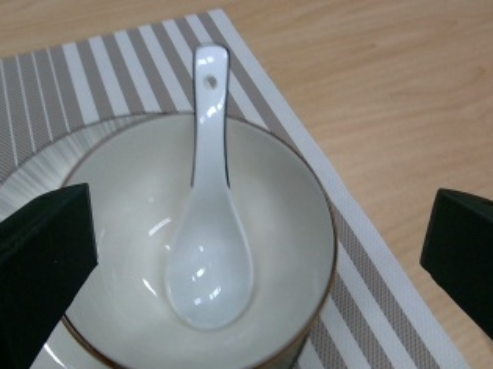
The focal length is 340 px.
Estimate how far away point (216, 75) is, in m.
0.159
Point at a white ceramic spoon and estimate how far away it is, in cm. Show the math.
Location: (208, 263)
Edges: (209, 46), (209, 329)
Apparent size = 329 - 46 = 283 px
True size ≈ 13.6 cm
Depth = focal length × true size / apparent size = 340 × 13.6 / 283 = 16.3 cm
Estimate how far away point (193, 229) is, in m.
0.168
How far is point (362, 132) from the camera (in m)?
0.257
